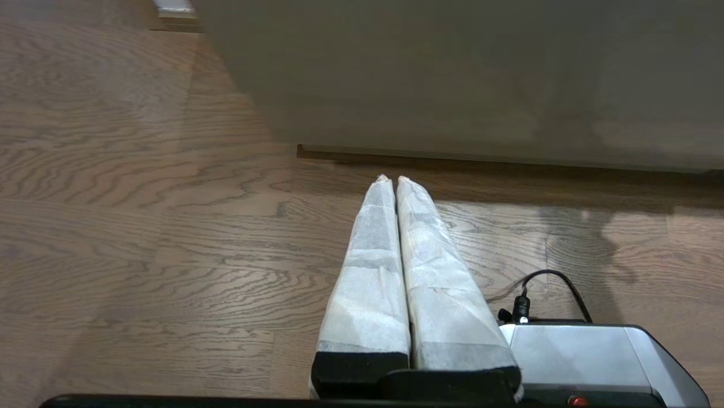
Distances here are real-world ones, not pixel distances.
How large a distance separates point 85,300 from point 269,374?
463mm

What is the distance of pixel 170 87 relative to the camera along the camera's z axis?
100.2 cm

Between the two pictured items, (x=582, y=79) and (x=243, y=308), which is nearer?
(x=582, y=79)

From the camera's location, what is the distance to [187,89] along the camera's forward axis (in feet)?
3.28

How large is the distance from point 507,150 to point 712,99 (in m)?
0.34

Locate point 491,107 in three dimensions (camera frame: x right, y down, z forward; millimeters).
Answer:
(232, -172, 673)

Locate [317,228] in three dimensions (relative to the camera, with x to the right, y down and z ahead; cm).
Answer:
(-10.5, 6.0, 90.0)

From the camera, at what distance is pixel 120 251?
0.89 meters

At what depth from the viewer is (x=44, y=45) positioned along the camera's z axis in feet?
3.40

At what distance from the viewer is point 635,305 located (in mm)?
860

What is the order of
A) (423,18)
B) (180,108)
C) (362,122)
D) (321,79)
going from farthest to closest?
(180,108), (362,122), (321,79), (423,18)

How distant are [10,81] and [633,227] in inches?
65.02

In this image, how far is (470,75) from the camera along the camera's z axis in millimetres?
594

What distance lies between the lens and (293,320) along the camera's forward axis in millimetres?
844

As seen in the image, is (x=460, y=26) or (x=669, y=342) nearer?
(x=460, y=26)

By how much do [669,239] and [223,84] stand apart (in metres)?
1.19

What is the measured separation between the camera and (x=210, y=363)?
821 millimetres

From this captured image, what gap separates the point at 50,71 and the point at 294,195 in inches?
29.98

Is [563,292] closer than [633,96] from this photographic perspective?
No

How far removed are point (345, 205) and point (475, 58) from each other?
0.47 meters

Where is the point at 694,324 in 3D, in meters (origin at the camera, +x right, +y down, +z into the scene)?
(0.761, 0.276, 0.852)

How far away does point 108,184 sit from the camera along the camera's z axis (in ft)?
3.05

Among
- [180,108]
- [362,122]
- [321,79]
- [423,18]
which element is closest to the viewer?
[423,18]
